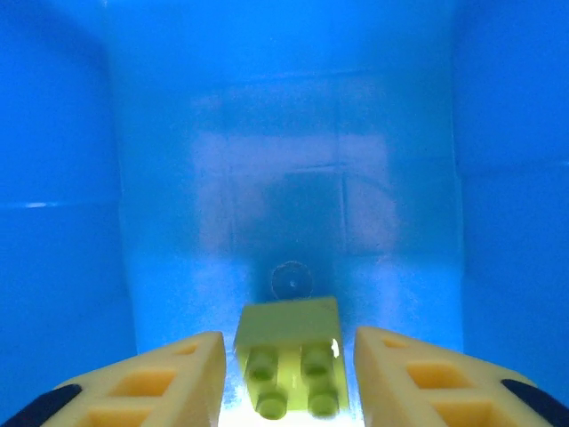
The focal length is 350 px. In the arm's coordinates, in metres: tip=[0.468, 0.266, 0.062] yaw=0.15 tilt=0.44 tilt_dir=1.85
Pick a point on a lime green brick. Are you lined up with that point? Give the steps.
Lime green brick: at (293, 355)
Spot straight below the gripper: (290, 340)
Gap right in the image ≈ 0.002 m
Gap up in the image ≈ -0.003 m
Image right, in the arm's axes = (cos(yaw), sin(yaw)) = (cos(0.15), sin(0.15)) = (0.989, 0.149)
Image up, in the arm's axes = (-sin(yaw), cos(yaw)) = (-0.149, 0.989)
Move = gap right × image right + gap up × image up = 0.002 × (0.989, 0.149) + (-0.003) × (-0.149, 0.989) = (0.002, -0.003) m
Target = tip + move = (0.468, 0.266) + (0.002, -0.003) = (0.470, 0.263) m
Length of the move = √(0.002² + (-0.003)²) = 0.004 m
Lined up (within 0.02 m)? 0.004 < 0.02, so yes
